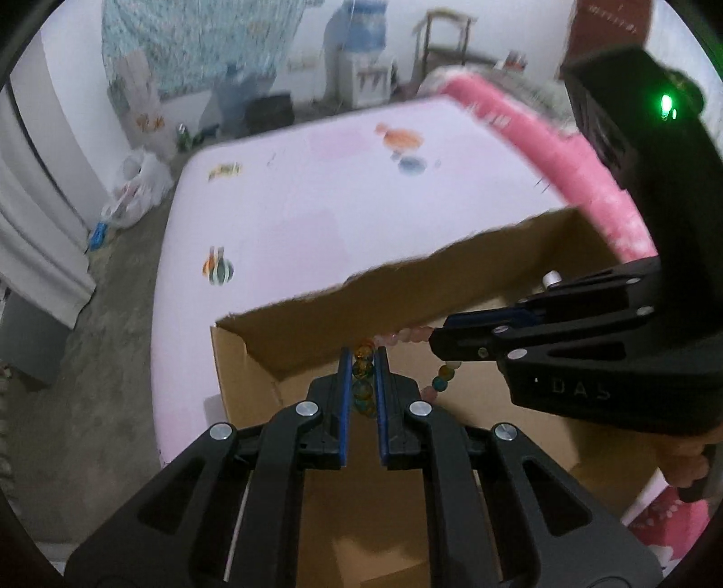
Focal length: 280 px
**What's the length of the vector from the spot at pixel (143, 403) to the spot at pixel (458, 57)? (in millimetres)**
Close to 2295 millimetres.

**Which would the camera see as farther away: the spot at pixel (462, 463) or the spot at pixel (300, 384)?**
the spot at pixel (300, 384)

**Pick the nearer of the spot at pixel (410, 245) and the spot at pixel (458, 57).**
the spot at pixel (410, 245)

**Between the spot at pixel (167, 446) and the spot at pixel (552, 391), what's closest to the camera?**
Closer: the spot at pixel (552, 391)

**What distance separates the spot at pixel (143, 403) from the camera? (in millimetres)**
610 millimetres or so.

